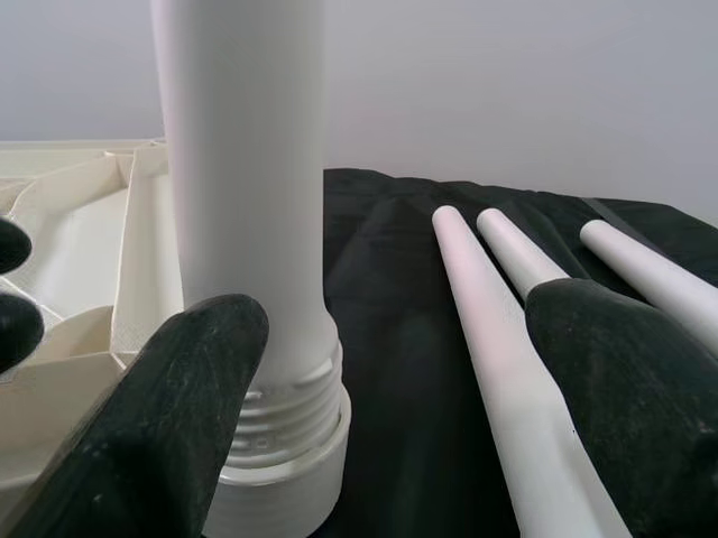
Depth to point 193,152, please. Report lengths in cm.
10.1
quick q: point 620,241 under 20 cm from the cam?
no
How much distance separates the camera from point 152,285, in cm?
25.6
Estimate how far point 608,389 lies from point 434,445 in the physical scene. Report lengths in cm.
12.4
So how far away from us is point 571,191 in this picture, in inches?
22.4
